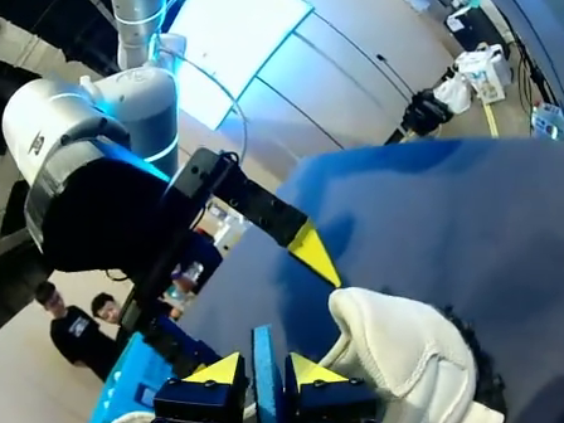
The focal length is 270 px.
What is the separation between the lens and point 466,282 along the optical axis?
169 millimetres

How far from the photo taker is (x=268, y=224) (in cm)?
14.4

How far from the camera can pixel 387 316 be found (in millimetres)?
87

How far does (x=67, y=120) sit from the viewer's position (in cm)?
14.4

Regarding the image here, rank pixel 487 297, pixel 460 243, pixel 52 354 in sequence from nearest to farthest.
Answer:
1. pixel 487 297
2. pixel 460 243
3. pixel 52 354

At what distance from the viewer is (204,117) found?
1710 millimetres

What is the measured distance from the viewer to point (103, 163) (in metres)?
0.098

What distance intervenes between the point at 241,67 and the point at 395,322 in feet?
5.390

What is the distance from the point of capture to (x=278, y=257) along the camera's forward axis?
1.720 feet

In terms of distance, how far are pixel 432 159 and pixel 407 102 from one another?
218.6 cm

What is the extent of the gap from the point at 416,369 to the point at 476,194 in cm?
21.4

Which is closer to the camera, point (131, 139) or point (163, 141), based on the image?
point (131, 139)

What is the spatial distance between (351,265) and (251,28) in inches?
58.68

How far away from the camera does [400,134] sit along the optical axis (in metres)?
2.142

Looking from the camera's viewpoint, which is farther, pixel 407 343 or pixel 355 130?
pixel 355 130

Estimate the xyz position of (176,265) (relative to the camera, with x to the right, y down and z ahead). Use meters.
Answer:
(-0.073, 0.036, 0.171)

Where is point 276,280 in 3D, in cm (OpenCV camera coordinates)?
(-1.0, 12.2, 46.5)

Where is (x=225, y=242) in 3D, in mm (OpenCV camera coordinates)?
(-378, 205, 1761)

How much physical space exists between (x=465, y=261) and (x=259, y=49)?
1.541 meters

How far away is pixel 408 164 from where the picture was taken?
1.163 feet

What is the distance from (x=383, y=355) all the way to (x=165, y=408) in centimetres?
7.5

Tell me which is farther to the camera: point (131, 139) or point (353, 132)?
point (353, 132)

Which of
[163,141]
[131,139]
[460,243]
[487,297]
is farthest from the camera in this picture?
[163,141]
